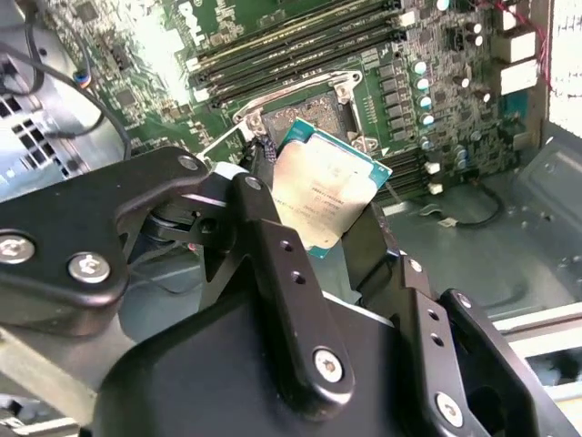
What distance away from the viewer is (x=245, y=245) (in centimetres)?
9.4

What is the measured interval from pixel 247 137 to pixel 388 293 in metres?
0.19

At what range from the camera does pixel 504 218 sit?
0.878ft

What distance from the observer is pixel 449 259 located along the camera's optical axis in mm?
256

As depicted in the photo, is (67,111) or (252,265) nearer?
(252,265)

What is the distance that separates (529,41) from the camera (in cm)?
22.9

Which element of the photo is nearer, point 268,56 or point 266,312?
point 266,312

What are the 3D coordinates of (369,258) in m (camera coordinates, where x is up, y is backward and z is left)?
(-0.016, -0.139, -0.031)

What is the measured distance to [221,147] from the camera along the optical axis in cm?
29.6

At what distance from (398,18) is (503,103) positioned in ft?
0.37

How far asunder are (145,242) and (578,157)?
255mm

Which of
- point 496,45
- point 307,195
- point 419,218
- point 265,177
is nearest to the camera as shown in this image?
point 265,177

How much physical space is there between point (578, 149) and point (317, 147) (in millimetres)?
189

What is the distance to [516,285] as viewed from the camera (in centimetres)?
22.0

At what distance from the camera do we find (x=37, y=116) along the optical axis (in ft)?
0.96

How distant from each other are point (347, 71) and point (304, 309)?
9.11 inches

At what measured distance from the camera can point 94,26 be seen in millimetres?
247

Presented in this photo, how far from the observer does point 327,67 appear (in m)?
0.26

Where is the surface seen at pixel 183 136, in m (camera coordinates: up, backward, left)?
(0.064, -0.291, 0.086)

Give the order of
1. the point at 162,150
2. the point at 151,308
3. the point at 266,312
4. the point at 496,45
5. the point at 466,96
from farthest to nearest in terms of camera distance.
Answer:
the point at 151,308 → the point at 466,96 → the point at 496,45 → the point at 162,150 → the point at 266,312

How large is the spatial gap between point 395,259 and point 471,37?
0.20m

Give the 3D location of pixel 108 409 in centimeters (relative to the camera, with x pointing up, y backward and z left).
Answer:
(-2.8, -5.2, 2.7)

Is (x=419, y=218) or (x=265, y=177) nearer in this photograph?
(x=265, y=177)
